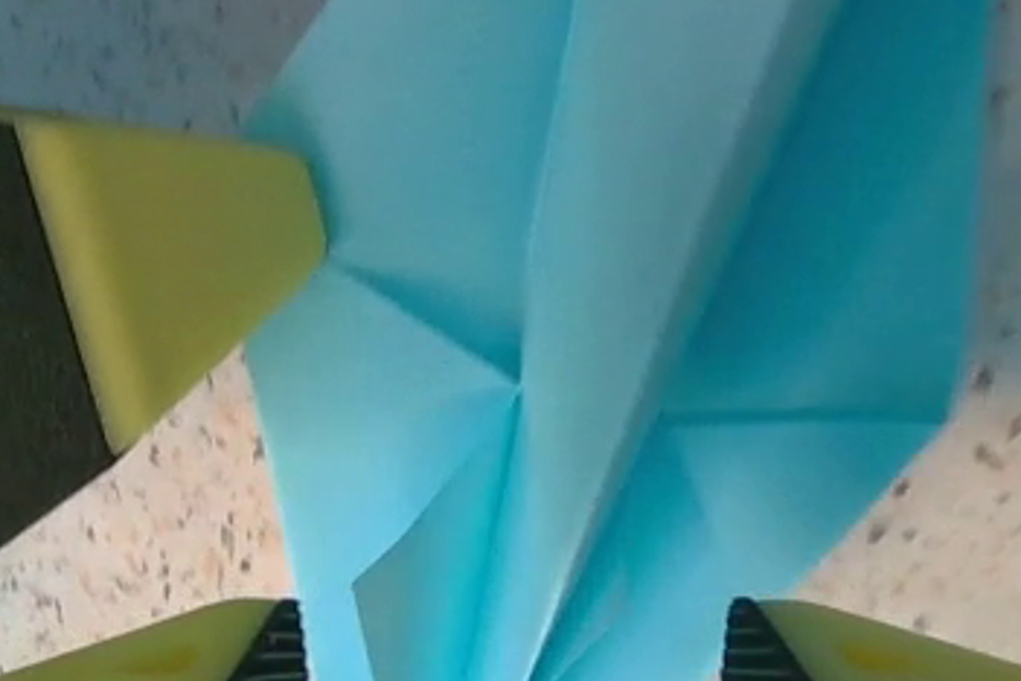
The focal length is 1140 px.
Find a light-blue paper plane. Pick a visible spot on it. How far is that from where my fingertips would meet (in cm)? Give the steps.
Where the fingertips would meet: pixel (515, 656), depth ≈ 9.3 cm
Light-blue paper plane: pixel (632, 103), depth ≈ 13.9 cm
Forward = object depth − fingertip depth = 13.9 − 9.3 = 4.6 cm
Right of the fingertips ≈ 1.5 cm
Down from the fingertips ≈ -5.0 cm
Straight-line distance = √(forward² + right² + down²) = √(4.6² + 1.5² + (-5.0)²) = 7.0 cm
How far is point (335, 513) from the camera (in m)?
0.152
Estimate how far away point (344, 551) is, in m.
0.152
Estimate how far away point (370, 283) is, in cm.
14.7
